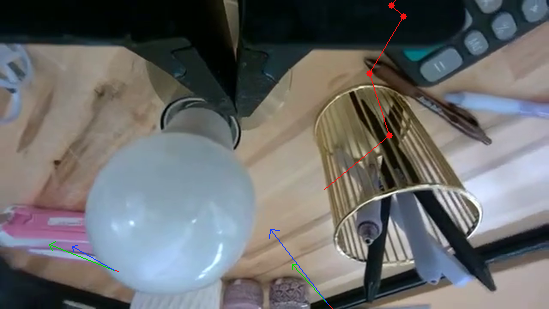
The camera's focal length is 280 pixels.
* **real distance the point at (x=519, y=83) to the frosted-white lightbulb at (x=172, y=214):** 0.25 metres
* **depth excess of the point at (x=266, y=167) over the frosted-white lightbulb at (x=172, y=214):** 0.18 metres
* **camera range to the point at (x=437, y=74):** 0.18 metres
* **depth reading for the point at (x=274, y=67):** 0.07 metres
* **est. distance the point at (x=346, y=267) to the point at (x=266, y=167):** 0.23 metres
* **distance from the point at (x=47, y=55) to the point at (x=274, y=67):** 0.21 metres
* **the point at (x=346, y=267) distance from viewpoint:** 0.40 metres
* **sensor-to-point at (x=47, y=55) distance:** 0.19 metres
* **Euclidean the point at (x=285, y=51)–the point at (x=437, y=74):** 0.17 metres
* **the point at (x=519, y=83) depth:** 0.20 metres
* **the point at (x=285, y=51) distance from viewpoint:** 0.06 metres
